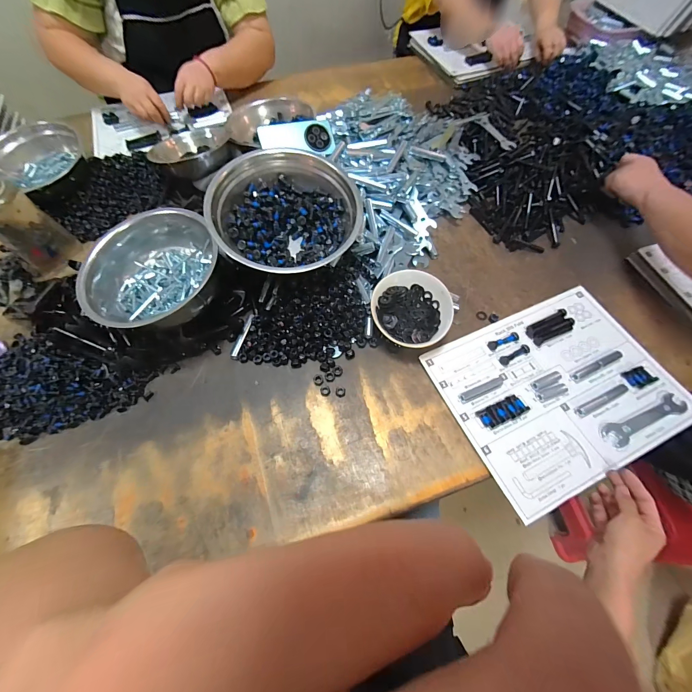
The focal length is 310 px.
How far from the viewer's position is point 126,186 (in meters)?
0.705

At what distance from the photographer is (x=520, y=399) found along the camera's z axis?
0.494m

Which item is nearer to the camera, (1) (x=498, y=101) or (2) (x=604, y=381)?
(2) (x=604, y=381)

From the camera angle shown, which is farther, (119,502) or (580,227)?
(580,227)

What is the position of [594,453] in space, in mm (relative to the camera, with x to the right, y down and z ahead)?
(376, 163, 463)

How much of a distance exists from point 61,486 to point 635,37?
1915mm

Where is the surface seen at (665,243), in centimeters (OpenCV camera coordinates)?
(53.8, -17.2, 51.5)

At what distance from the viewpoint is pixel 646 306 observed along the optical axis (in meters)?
0.591

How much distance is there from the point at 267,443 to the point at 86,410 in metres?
0.295

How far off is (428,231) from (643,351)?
45.1 centimetres

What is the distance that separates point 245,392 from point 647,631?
1418 millimetres

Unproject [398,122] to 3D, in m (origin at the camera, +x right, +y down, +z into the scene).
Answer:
(0.128, -0.549, 0.753)

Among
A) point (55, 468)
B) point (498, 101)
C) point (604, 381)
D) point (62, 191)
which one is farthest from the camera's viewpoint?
point (498, 101)

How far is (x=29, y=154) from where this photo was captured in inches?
26.59

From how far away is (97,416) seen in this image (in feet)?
1.609

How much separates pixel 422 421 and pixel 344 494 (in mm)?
163

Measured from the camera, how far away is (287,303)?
0.533 m

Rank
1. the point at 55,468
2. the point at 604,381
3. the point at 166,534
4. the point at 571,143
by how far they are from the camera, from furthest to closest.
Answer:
the point at 571,143 > the point at 604,381 > the point at 55,468 > the point at 166,534

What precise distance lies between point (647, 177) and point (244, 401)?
81.2 centimetres

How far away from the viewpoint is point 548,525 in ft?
3.426

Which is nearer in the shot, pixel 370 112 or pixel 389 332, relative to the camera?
pixel 389 332

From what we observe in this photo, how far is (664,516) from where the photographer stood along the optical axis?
685 millimetres

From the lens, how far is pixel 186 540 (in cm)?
41.6
